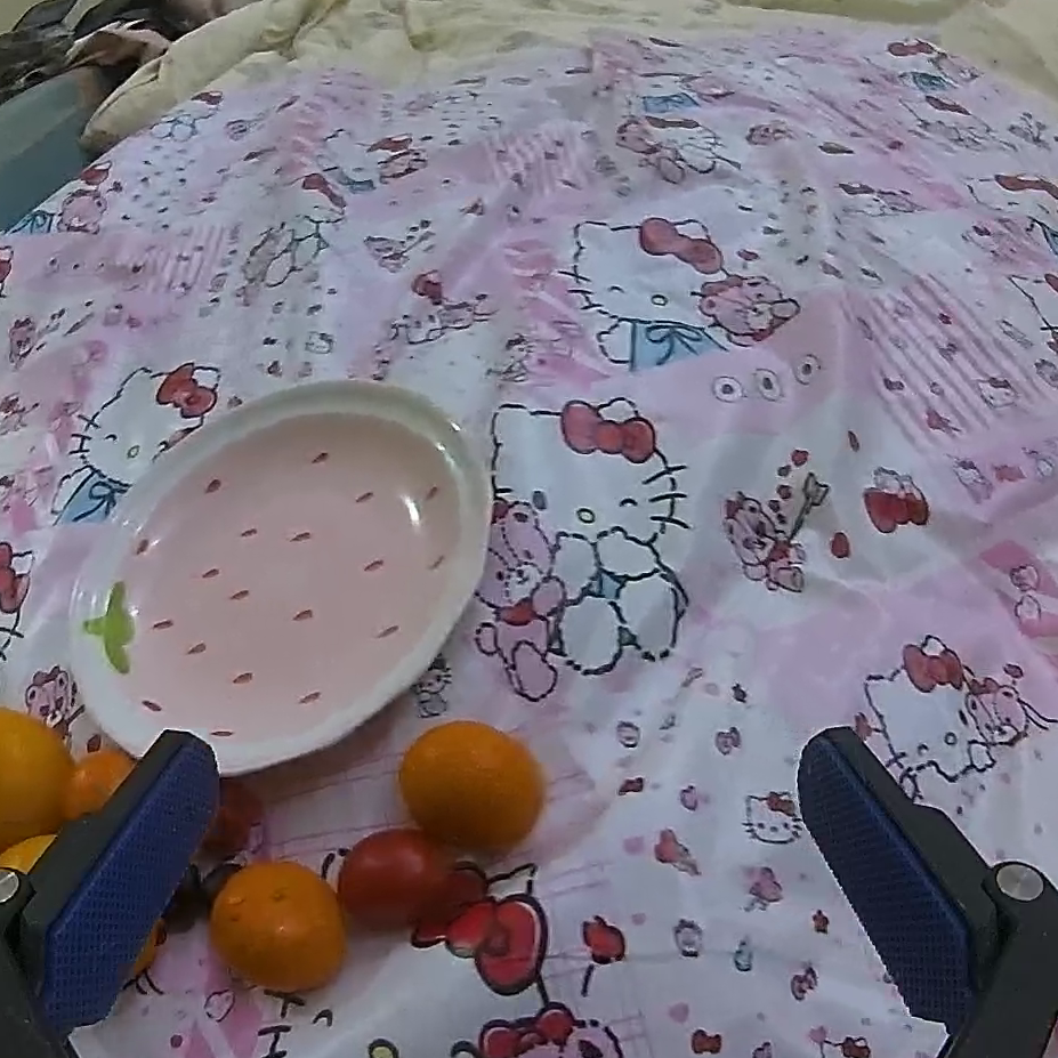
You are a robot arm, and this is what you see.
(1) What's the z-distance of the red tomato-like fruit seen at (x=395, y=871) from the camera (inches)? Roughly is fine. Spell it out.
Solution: Seven inches
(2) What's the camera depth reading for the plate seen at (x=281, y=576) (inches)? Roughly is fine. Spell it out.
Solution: Twelve inches
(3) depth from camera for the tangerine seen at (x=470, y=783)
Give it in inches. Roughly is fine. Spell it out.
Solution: Eight inches
